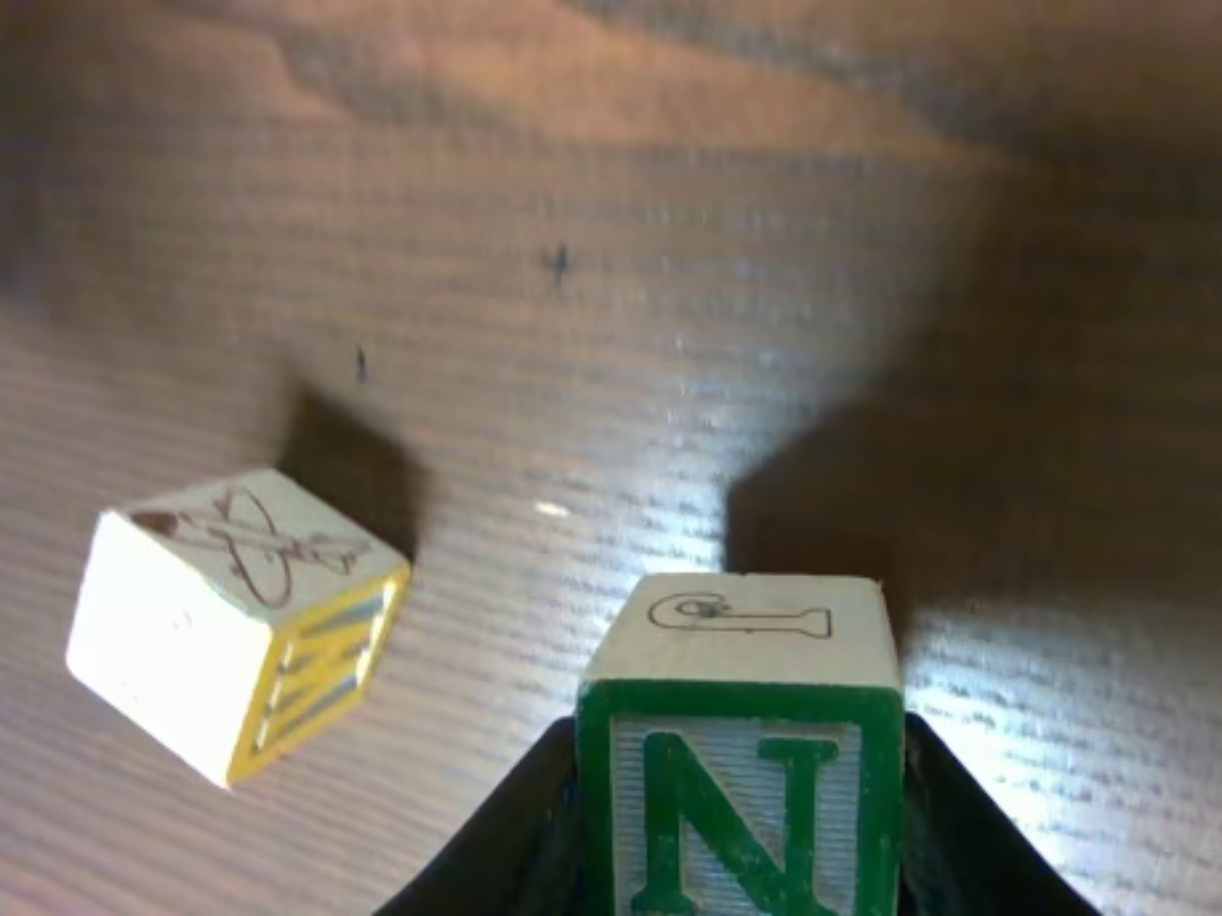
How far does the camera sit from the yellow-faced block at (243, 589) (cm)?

Estimated at 11.4cm.

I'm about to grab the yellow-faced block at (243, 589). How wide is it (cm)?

Around 4.6cm, I'd say.

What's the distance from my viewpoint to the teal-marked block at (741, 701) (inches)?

Looks like 3.0in.

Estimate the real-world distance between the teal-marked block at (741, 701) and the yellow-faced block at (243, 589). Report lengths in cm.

It's about 7.6cm.

